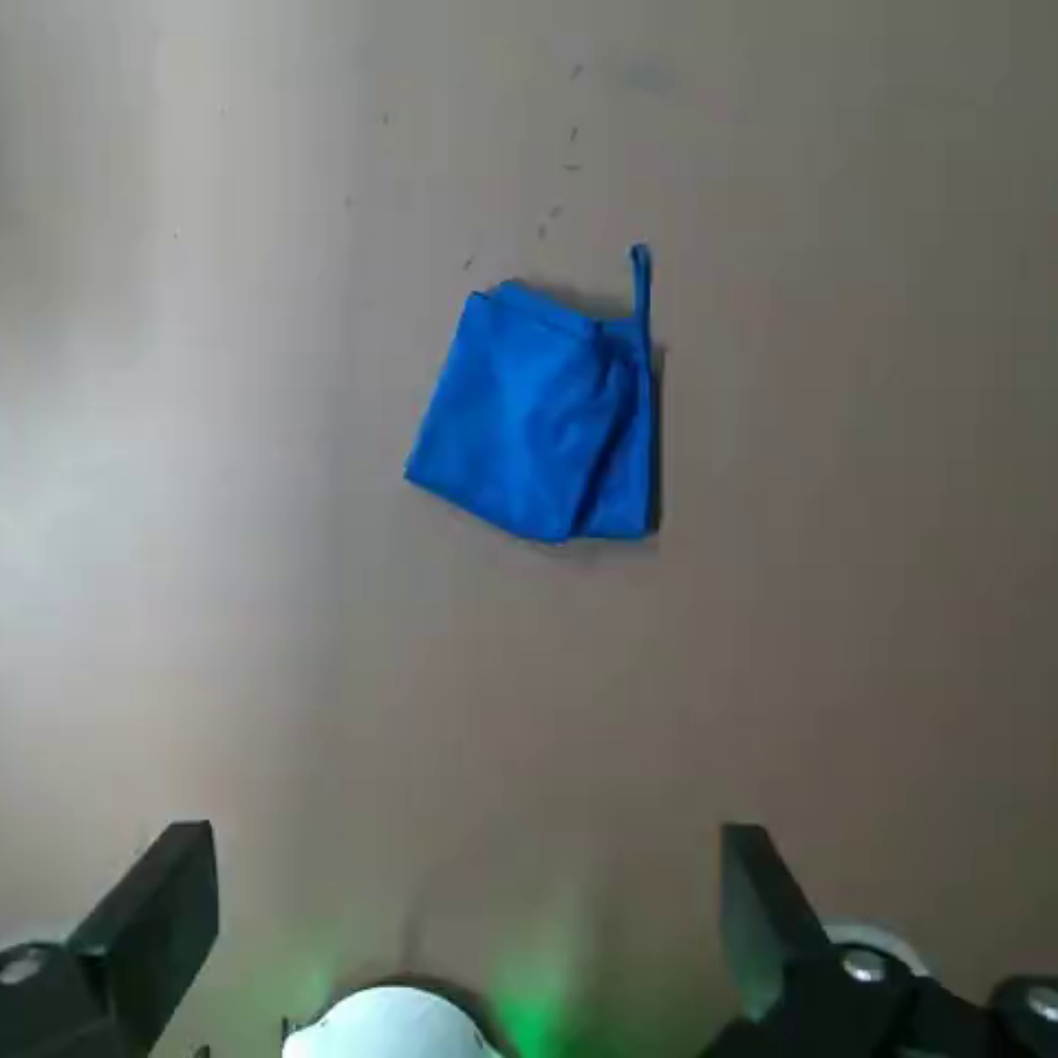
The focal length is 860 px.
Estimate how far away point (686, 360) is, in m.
0.560
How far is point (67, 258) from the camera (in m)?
0.559
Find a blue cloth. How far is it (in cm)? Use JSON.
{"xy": [543, 417], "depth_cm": 54.7}
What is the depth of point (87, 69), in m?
0.532
